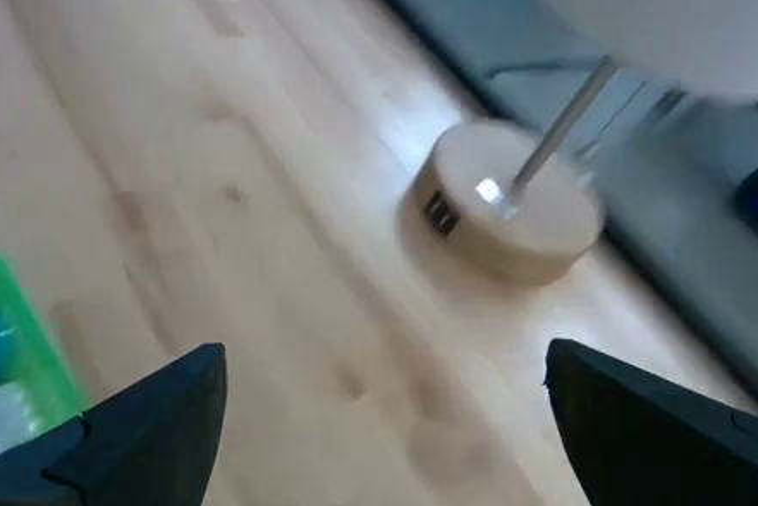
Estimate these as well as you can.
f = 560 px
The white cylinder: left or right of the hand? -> right
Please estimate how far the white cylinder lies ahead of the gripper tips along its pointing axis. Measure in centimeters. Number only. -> 17.8
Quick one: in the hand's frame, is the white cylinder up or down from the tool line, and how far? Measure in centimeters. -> up 7.2
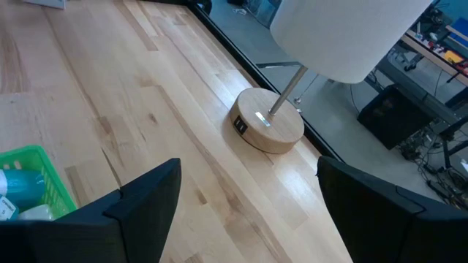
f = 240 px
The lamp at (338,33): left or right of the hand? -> right
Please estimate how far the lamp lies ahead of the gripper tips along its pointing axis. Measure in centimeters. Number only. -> 19.1
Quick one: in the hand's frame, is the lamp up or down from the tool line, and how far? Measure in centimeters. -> up 6.3
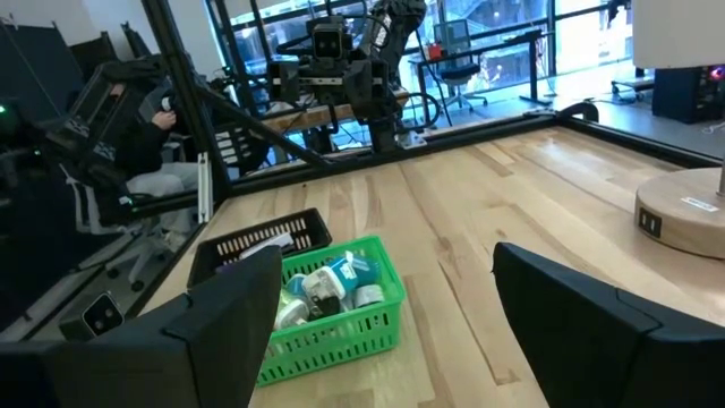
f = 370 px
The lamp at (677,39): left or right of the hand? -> right
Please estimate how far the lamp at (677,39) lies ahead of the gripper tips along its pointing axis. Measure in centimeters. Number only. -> 21.6
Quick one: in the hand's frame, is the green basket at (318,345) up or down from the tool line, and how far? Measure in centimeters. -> down 15.2
